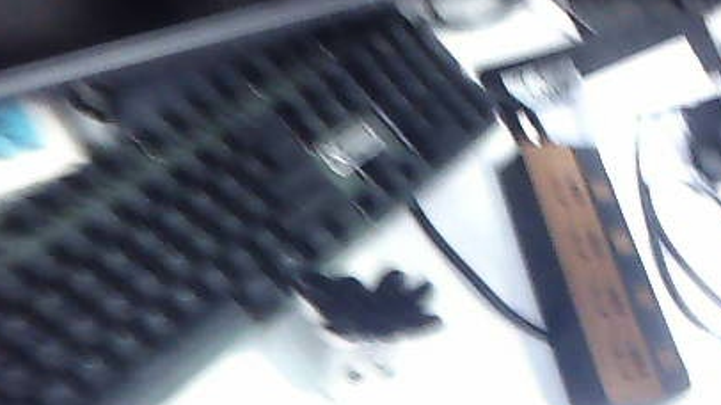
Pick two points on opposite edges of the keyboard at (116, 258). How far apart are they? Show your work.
True size ≈ 12.2 cm
Edge pixels: (49, 181), (209, 363)
Apparent size = √((209 - 49)² + (363 - 181)²) = 242 px
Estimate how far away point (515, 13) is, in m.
0.68
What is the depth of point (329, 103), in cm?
50.0
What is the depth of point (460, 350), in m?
0.50
